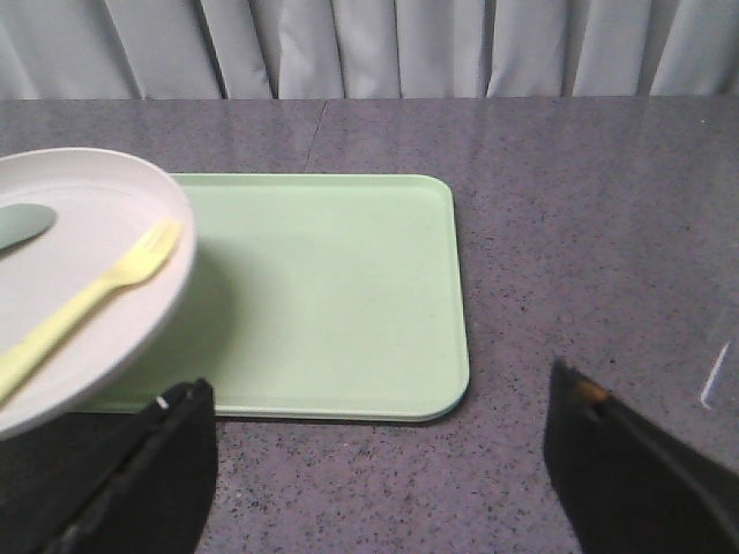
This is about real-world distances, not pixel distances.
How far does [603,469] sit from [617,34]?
0.65m

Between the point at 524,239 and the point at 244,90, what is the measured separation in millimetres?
413

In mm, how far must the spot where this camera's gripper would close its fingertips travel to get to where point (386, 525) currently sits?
194

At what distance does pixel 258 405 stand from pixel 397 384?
84mm

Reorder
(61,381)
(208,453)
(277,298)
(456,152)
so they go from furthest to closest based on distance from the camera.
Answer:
(456,152) > (277,298) > (61,381) > (208,453)

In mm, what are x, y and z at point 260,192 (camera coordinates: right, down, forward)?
(-97, -66, 523)

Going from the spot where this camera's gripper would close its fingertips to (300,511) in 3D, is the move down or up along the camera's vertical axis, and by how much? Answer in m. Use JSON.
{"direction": "down", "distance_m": 0.094}

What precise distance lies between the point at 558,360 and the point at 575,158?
272mm

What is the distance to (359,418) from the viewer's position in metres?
0.33

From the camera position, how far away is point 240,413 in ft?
1.08

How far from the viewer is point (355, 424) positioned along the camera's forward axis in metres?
0.33

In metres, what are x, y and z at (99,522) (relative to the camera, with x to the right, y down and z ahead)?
(-0.034, 0.033, 0.072)

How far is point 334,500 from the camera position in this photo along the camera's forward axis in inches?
11.60

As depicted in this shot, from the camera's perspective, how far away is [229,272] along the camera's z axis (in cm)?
43.5

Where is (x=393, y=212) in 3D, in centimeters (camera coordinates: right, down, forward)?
(2.4, -4.4, 49.1)

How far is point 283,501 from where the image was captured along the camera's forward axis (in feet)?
0.97

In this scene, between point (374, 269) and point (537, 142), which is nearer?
point (374, 269)

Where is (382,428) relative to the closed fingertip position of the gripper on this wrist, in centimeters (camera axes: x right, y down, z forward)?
(0.7, 6.3, 21.0)

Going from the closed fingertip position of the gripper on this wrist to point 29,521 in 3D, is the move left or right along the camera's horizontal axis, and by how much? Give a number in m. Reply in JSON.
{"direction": "left", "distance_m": 0.043}

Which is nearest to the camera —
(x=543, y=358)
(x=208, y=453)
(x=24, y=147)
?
(x=208, y=453)

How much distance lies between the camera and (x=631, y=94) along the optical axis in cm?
66.7

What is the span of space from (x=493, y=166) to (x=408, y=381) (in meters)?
0.28

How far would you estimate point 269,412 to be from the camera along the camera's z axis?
0.32m

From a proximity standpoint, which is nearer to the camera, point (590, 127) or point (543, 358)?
point (543, 358)

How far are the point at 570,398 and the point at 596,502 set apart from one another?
0.02 metres

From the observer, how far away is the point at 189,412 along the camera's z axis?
0.333 feet
